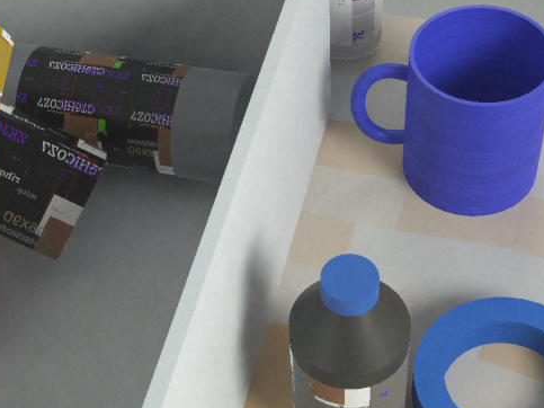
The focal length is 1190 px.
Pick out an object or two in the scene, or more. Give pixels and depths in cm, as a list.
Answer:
- bottle (349, 361): 61.4 cm
- box (35, 182): 74.1 cm
- mug (465, 135): 74.1 cm

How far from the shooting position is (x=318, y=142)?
838mm

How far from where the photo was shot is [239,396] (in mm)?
697

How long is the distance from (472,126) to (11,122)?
0.931ft

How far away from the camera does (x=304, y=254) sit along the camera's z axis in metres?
0.786

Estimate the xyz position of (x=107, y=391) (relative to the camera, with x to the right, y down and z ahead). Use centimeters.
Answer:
(-10.0, 11.4, 72.3)

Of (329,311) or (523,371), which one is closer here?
(329,311)

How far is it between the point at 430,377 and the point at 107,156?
264 millimetres

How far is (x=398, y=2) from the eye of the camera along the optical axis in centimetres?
211.6

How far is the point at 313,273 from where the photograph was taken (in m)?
0.776

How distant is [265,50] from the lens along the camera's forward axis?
0.829m

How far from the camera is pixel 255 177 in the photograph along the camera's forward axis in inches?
25.35

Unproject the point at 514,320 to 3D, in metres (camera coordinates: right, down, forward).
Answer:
(0.145, 0.070, 0.717)

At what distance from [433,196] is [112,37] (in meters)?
0.258

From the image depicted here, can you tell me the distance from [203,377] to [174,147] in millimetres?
223

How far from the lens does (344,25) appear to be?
86.8 cm
